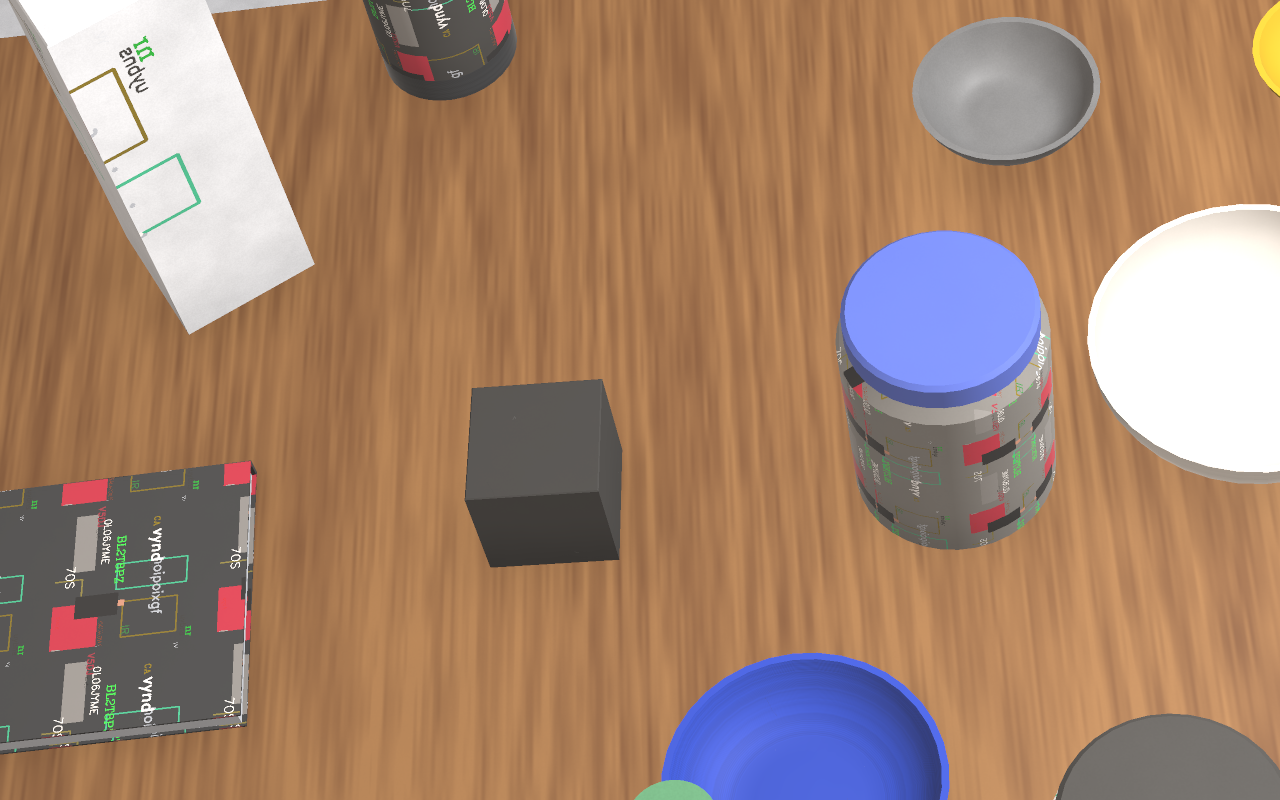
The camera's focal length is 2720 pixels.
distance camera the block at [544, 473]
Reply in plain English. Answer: The block at [544, 473] sits about 115 cm away.
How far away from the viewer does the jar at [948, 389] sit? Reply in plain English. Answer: Looks like 106 cm.
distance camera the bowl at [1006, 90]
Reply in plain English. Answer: Estimated at 129 cm.
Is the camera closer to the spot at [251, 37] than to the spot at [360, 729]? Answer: nope
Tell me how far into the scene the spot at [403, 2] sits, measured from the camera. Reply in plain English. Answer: It's roughly 129 cm from the lens.
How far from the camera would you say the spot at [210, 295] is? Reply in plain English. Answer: I'd estimate 128 cm.
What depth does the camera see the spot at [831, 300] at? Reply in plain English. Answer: Somewhere near 125 cm.
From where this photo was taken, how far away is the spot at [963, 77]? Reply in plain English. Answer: The camera is 130 cm from the spot at [963, 77].
